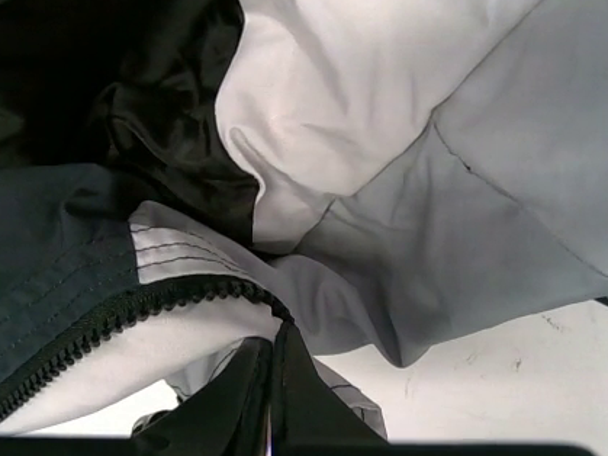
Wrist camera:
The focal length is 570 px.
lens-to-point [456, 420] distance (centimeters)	28.1
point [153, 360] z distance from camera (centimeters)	16.2
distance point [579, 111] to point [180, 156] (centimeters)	13.7
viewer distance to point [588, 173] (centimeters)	18.2
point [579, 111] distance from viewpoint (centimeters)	18.6
